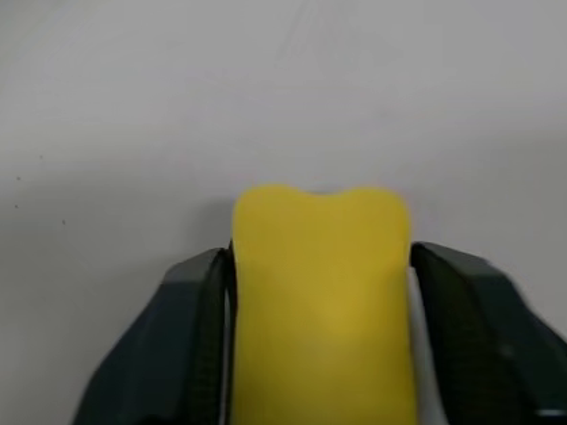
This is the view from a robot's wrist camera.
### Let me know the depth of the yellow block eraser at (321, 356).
8.9 centimeters

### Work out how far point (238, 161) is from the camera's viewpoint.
12.6 centimeters

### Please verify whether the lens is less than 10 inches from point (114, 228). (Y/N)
Y

